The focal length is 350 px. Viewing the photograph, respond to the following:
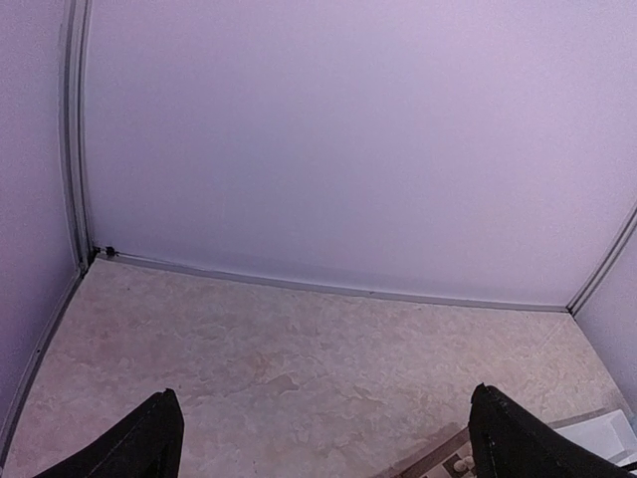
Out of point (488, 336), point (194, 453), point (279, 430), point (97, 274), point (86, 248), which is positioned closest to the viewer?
point (194, 453)

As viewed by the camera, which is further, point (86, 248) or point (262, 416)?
point (86, 248)

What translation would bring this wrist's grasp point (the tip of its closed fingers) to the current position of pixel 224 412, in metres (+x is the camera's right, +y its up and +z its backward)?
(-0.117, -0.160, -0.289)

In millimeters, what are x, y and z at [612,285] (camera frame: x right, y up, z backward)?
(791, -124, -713)

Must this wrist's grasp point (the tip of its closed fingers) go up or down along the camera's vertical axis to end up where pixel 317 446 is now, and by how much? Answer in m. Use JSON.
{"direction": "down", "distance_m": 0.201}

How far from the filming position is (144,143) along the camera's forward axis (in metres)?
0.46

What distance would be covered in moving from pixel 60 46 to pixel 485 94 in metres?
0.63

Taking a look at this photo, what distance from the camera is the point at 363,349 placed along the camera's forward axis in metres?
0.53

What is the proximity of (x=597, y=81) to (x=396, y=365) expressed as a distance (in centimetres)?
63.2

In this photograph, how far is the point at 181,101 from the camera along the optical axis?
1.433 feet

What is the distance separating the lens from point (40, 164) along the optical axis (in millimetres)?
372

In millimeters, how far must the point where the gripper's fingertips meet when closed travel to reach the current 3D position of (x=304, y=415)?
360

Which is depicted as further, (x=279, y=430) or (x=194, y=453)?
(x=279, y=430)

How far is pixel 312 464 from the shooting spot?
35.5 cm

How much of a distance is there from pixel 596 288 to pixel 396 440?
2.533 feet

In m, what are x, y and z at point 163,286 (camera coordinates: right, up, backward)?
(-0.250, -0.075, -0.524)

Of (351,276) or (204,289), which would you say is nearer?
(204,289)

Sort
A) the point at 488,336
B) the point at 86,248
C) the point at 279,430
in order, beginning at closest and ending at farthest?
the point at 279,430 → the point at 86,248 → the point at 488,336

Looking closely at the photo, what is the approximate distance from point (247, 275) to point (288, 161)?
223 mm

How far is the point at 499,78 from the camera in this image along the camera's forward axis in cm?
45.9

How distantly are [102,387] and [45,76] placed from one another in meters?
0.41

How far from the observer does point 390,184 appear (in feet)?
1.81

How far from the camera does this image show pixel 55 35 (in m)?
0.32

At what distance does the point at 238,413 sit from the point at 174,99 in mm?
423

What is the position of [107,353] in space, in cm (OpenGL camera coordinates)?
(-28.2, -15.1, -39.4)

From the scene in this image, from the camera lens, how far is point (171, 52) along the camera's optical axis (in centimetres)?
39.6

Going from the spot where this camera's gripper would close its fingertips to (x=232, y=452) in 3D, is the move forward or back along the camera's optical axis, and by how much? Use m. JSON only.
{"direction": "forward", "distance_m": 0.249}
